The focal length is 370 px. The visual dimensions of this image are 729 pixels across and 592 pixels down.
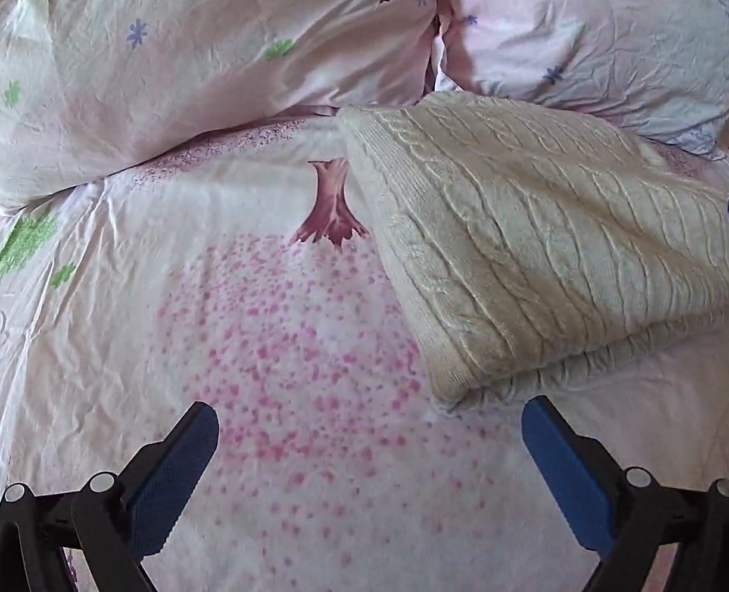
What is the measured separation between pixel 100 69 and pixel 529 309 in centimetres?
32.0

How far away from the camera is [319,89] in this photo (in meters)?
0.275

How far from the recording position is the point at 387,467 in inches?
5.16

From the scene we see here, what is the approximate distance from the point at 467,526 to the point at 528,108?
0.857 feet

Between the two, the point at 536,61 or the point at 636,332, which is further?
the point at 536,61

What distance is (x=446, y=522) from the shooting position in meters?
0.115

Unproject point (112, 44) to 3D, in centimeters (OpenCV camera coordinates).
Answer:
(-18.7, -18.6, 17.6)

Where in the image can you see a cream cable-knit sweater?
[544,231]

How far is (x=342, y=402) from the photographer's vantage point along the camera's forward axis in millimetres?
150

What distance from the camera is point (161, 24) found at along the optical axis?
0.595 ft

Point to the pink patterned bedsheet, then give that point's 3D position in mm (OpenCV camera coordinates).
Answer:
(283, 386), at (-35, 39, 155)

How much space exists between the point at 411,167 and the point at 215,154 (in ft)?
0.666

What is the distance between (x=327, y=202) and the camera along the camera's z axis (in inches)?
9.00

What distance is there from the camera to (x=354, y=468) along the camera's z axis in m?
0.131

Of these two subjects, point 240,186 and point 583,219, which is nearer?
point 583,219

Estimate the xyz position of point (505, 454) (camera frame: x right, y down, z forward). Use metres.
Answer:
(0.056, 0.063, 0.129)

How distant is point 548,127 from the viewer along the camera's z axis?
0.201 m

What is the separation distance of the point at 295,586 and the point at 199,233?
20.5 centimetres

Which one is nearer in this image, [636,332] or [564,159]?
[636,332]
